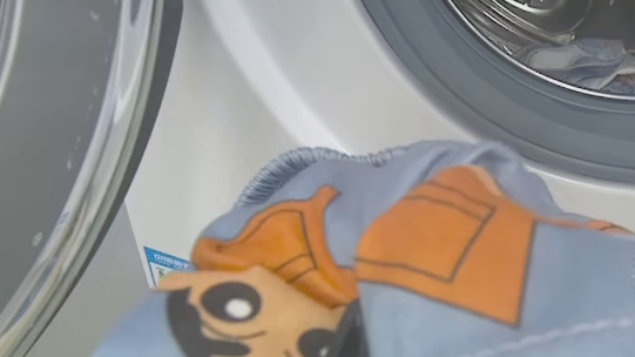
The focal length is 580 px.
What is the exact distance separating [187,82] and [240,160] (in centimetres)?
5.4

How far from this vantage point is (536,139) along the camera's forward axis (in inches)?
12.08

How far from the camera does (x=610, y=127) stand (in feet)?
0.958

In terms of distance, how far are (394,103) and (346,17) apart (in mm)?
54

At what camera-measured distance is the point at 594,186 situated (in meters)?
0.308

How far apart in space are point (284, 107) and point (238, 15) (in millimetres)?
54

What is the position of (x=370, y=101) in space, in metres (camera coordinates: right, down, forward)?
(0.029, -0.043, 0.325)

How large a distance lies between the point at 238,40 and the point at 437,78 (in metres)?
0.106

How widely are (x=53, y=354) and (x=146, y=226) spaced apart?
17.7 cm

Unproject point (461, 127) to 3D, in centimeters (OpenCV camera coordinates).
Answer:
(8.0, -2.8, 31.7)

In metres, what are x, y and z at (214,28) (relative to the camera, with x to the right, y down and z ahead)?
(-0.052, -0.077, 0.312)

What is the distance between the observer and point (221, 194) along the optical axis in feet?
1.266

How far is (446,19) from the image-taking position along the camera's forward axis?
308mm

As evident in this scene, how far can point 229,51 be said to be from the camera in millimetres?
317

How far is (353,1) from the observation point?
0.294 meters

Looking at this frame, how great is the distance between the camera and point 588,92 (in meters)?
0.314

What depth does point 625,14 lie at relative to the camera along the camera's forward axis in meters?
0.531
